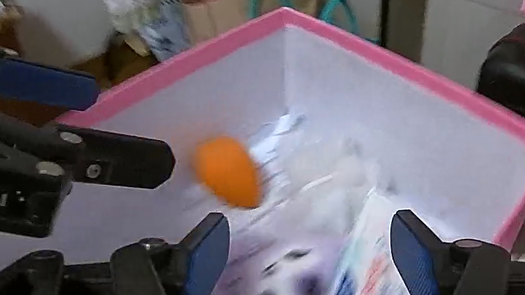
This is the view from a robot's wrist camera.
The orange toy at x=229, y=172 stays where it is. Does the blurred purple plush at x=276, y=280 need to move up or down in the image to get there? up
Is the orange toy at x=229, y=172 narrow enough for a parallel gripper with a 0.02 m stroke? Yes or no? no
